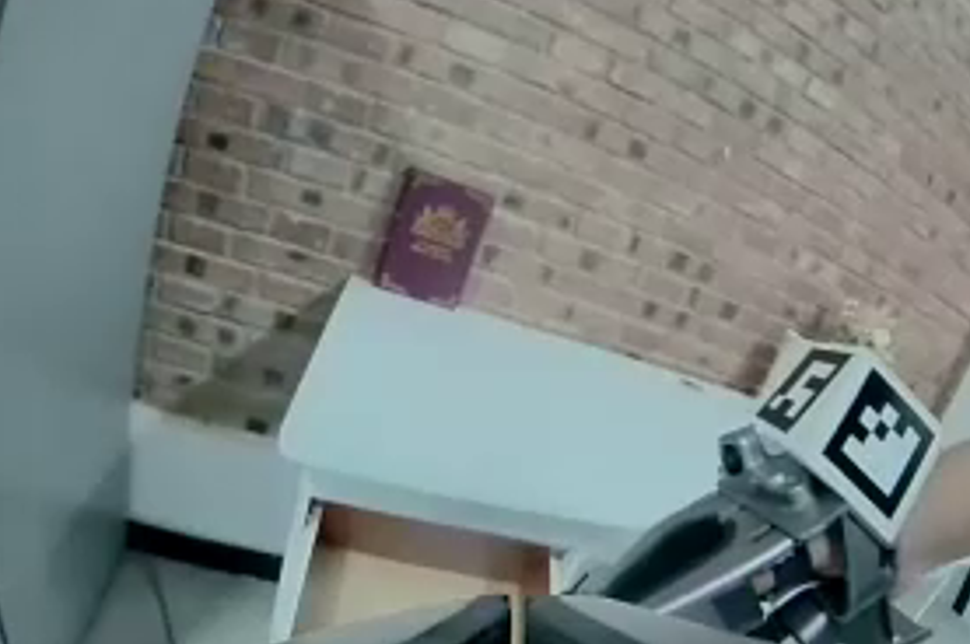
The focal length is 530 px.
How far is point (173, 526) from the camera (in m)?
1.00
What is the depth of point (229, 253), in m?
0.88
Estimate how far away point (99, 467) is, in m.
0.76
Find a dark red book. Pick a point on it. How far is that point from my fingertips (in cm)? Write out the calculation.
Where the fingertips would meet: pixel (539, 587), depth ≈ 11.0 cm
Dark red book: pixel (435, 229), depth ≈ 89.8 cm
Forward = object depth - fingertip depth = 89.8 - 11.0 = 78.8 cm
Right of the fingertips ≈ -12.4 cm
Down from the fingertips ≈ -25.2 cm
Total distance = √(forward² + right² + down²) = √(78.8² + (-12.4)² + (-25.2)²) = 83.7 cm
